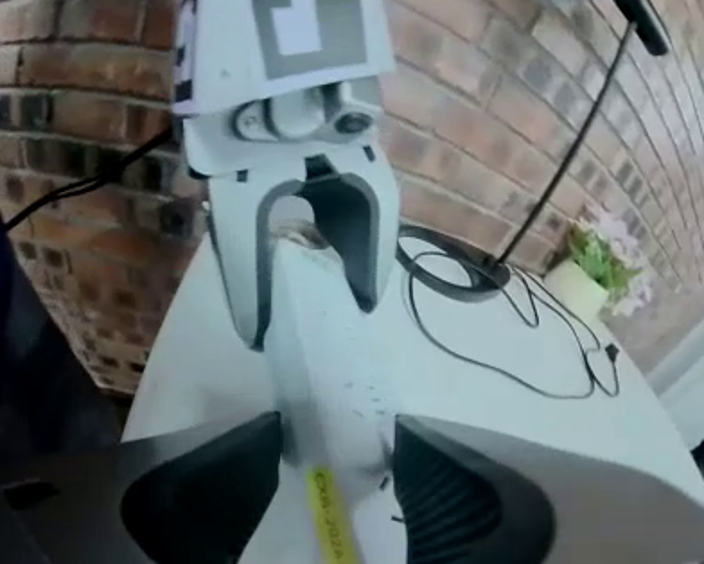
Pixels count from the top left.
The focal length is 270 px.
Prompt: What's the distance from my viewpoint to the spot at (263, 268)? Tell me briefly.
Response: About 13.1 cm.

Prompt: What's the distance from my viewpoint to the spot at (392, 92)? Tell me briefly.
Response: About 28.2 cm.

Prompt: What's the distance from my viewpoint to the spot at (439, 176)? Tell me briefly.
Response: About 36.4 cm.

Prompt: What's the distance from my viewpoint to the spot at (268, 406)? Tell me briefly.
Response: About 13.1 cm.

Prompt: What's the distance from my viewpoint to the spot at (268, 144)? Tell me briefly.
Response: About 11.4 cm.

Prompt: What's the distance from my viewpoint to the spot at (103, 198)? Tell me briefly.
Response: About 28.4 cm.

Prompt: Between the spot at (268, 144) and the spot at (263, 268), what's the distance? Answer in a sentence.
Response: That's roughly 6.0 cm.

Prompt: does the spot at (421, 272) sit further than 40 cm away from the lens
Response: no

